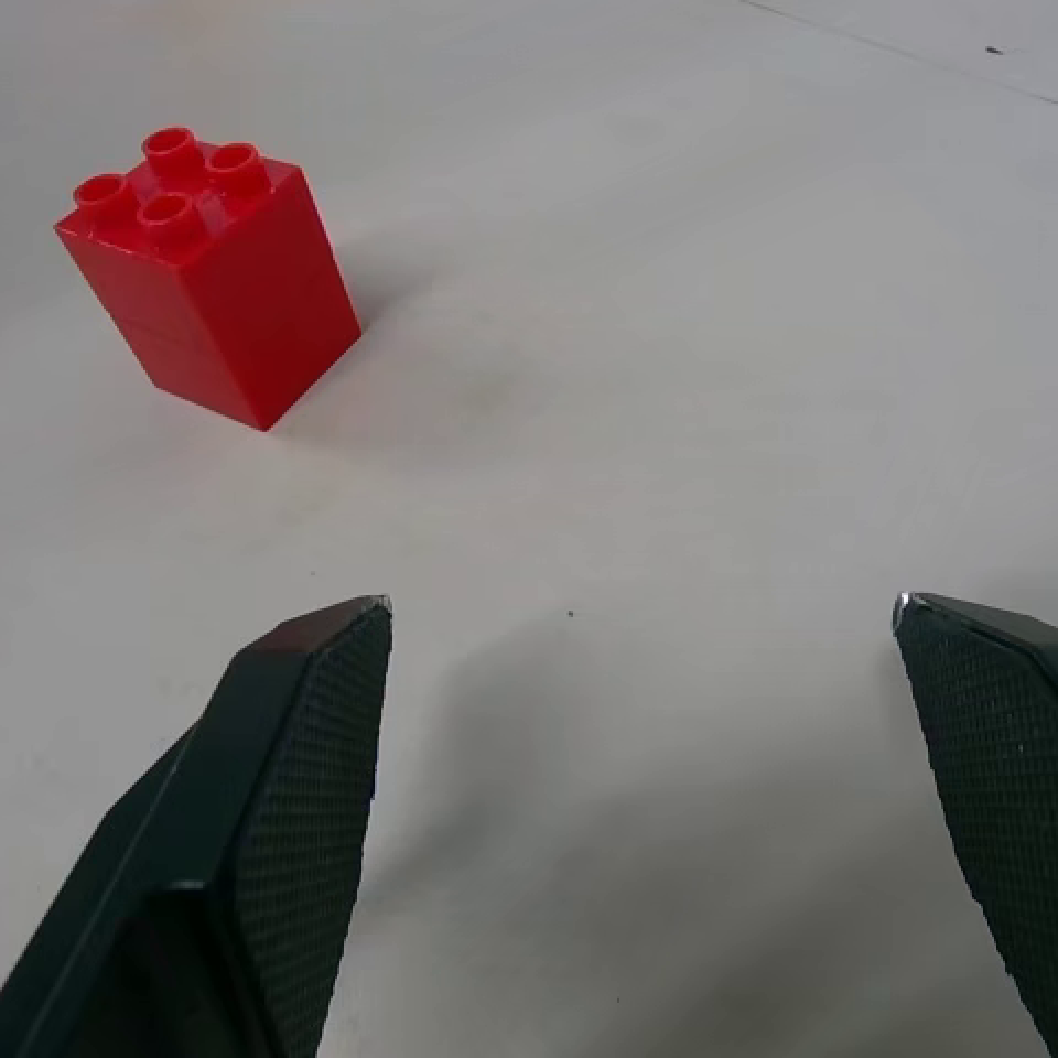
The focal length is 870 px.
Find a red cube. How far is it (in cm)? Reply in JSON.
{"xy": [203, 247], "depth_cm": 13.4}
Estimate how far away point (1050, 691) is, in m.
0.072
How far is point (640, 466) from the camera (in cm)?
14.3
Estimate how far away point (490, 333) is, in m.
0.167
